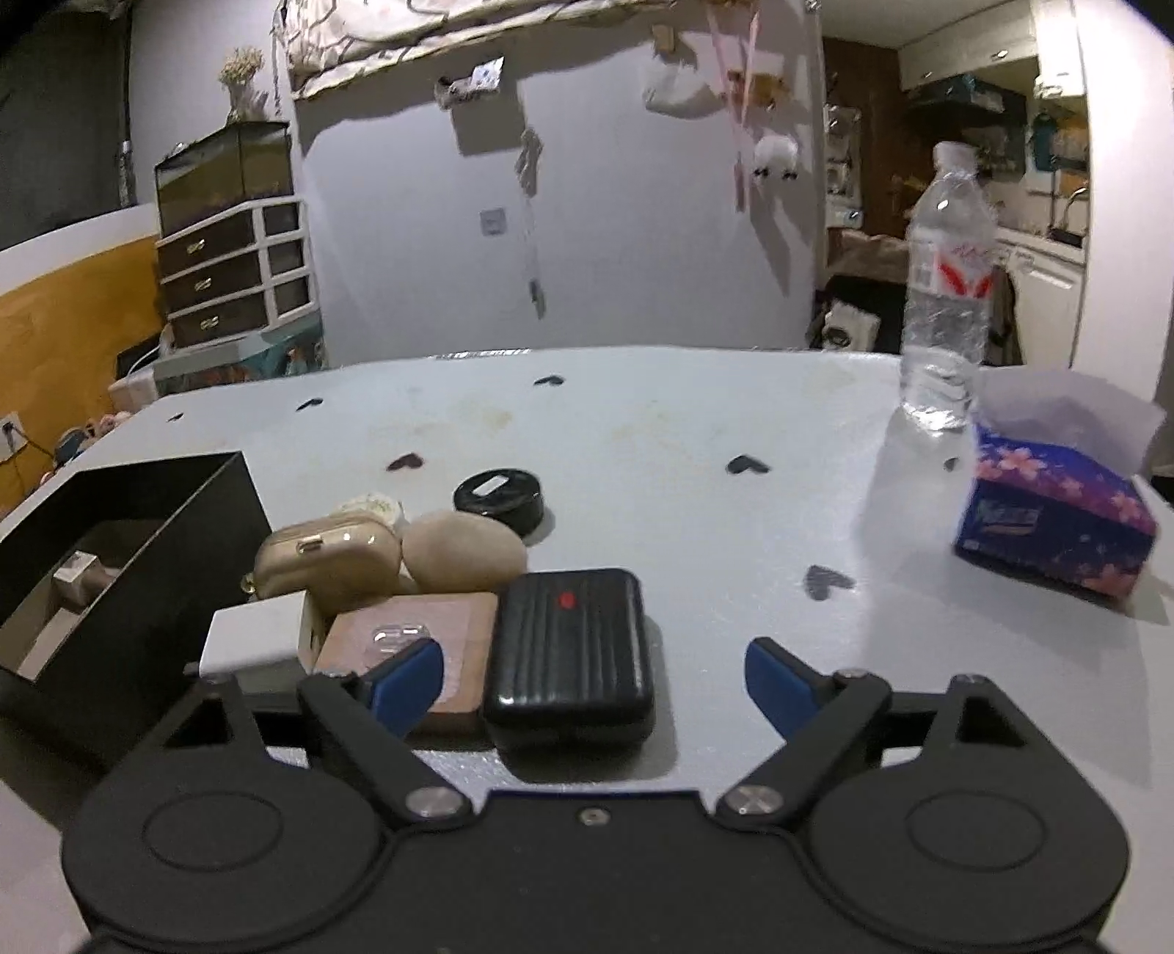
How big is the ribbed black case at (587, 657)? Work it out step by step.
Real span ≈ 5.6 cm
Opposite edges: (489, 662), (649, 655)
Apparent span = √((649 − 489)² + (662 − 655)²) = 160 px
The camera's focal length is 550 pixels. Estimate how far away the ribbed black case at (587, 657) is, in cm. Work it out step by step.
Distance = focal length × real span ÷ apparent span = 550 × 5.6 ÷ 160 = 19.2 cm
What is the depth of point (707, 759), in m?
0.167
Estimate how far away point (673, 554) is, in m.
0.264
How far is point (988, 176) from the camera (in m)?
1.950
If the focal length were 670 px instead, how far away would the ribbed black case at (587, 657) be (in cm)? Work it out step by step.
Distance = focal length × real span ÷ apparent span = 670 × 5.6 ÷ 160 = 23.4 cm
